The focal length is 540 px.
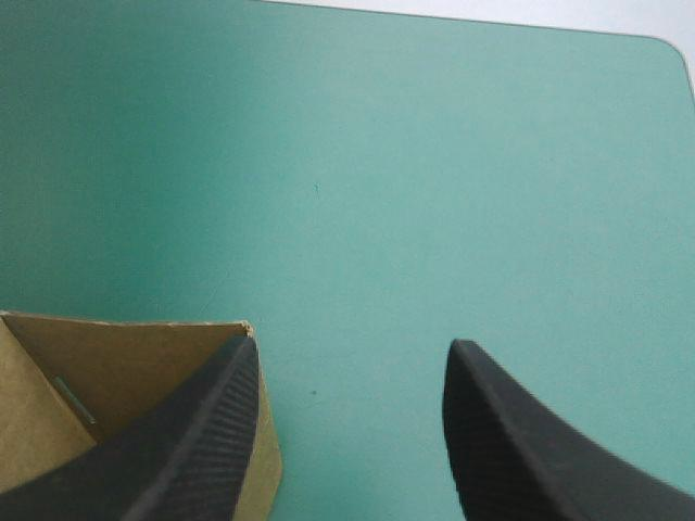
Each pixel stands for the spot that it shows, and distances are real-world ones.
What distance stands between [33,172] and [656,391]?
524mm

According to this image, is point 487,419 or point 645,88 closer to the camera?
point 487,419

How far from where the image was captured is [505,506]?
83 millimetres

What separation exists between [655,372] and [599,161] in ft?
0.62

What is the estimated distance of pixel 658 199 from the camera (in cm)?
47.9

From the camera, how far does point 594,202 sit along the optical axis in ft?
1.55

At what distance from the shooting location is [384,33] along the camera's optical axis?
542 mm

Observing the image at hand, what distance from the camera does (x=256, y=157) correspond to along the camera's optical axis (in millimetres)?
476

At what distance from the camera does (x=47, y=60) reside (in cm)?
50.8

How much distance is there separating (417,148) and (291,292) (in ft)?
0.58

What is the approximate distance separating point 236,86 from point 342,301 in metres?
0.23

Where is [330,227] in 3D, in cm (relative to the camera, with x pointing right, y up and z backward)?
(-1.3, 0.7, -44.9)

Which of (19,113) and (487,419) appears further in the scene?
(19,113)

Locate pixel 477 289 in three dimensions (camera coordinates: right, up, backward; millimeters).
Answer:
(105, -43, -431)

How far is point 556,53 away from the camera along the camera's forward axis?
1.784 ft

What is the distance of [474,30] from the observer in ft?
1.81

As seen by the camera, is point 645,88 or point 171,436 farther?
point 645,88

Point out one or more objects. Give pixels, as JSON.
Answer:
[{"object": "box", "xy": [109, 375]}]
